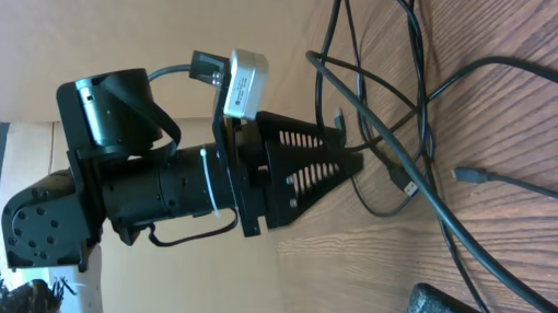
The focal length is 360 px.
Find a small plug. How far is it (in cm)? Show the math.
Location: (472, 175)
Edge pixels: (452, 173), (488, 176)
Span in pixels = √((488 − 452)² + (176 − 173)²) = 36 px
True span ≈ 2.9 cm
Depth = focal length × true span / span in pixels = 360 × 2.9 / 36 = 29.0 cm
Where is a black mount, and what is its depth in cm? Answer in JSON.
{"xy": [269, 166], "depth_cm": 26.3}
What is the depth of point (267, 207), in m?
0.271
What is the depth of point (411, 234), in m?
0.375
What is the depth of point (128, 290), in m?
1.029
